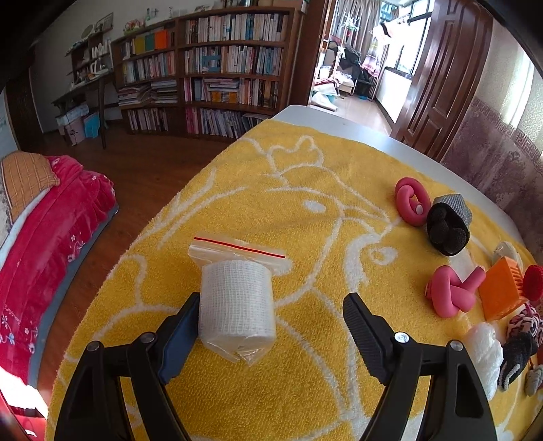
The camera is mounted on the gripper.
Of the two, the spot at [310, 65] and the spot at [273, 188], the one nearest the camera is the spot at [273, 188].
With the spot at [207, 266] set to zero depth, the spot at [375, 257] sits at 5.9 centimeters.
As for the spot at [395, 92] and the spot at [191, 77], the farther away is the spot at [395, 92].
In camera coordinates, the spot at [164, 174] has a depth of 118.5 centimeters.
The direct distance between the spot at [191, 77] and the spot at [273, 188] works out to 158.6 centimeters.
